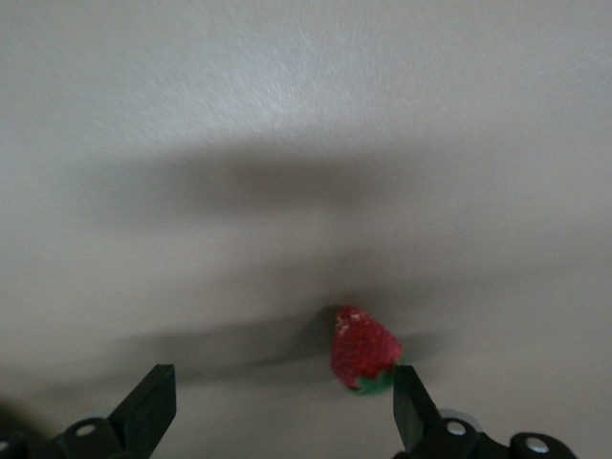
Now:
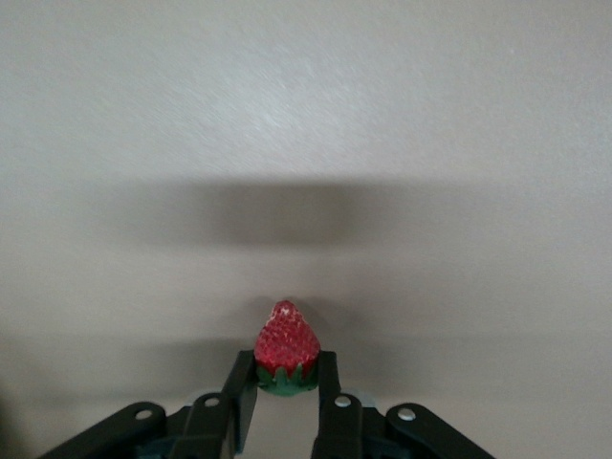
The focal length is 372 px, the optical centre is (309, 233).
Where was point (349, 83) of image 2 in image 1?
[354, 50]
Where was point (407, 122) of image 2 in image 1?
[422, 80]
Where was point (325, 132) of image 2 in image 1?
[338, 108]
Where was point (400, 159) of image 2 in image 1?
[421, 121]
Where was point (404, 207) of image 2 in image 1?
[433, 171]
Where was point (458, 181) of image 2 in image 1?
[485, 131]
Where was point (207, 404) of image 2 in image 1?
on the gripper
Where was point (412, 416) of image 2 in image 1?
on the gripper
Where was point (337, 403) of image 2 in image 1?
on the gripper
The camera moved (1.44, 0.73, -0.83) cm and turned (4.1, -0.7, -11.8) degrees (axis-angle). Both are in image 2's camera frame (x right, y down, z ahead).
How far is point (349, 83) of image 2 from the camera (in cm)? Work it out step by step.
Match in image 1: (354, 50)
Lens distortion: small
Corrected for the turn = (354, 50) rotated by (-4.1, 0.7, 11.8) degrees = (390, 94)
Disparity in x = 390 - 349 = 41 px
Pixels from centre = 390 - 309 = 81 px
Depth = (focal length · move right - pixels from centre · move ahead) / disparity = (372 · 1.44 - 81 · (-0.83)) / 41 = (535.68 - (-67.23)) / 41 = 602.91 / 41 = 14.7 cm
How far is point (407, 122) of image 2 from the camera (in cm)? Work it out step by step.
Match in image 1: (422, 80)
Lens distortion: small
Corrected for the turn = (422, 80) rotated by (-4.1, 0.7, 11.8) degrees = (450, 135)
Disparity in x = 450 - 407 = 43 px
Pixels from centre = 450 - 309 = 141 px
Depth = (focal length · move right - pixels from centre · move ahead) / disparity = (372 · 1.44 - 141 · (-0.83)) / 43 = (535.68 - (-117.03)) / 43 = 652.71 / 43 = 15.2 cm
